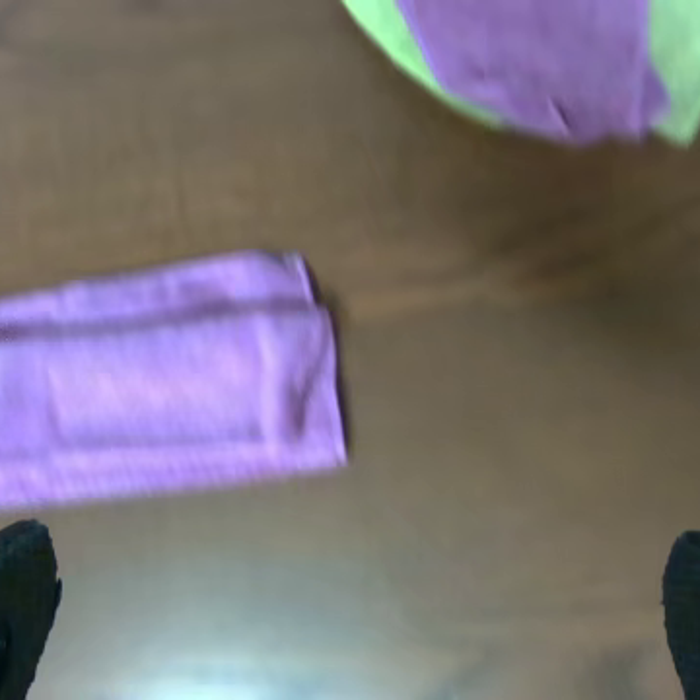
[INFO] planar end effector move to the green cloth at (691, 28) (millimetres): right 179, then up 88
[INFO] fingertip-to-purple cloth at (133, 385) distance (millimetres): 270
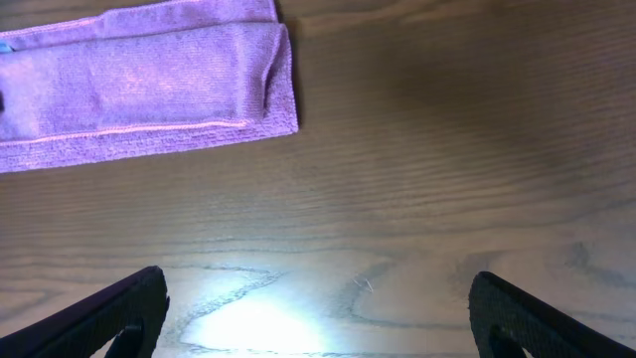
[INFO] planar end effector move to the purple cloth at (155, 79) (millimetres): left 129, then up 36
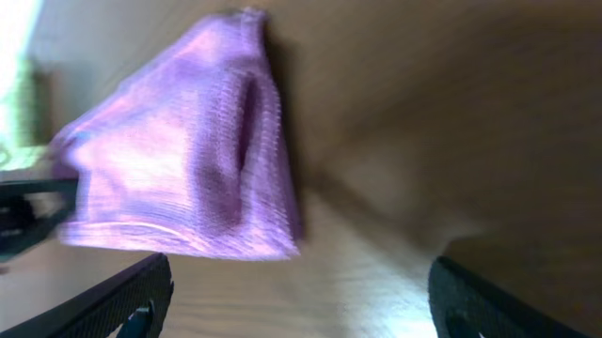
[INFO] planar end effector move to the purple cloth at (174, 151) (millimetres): left 69, then up 9
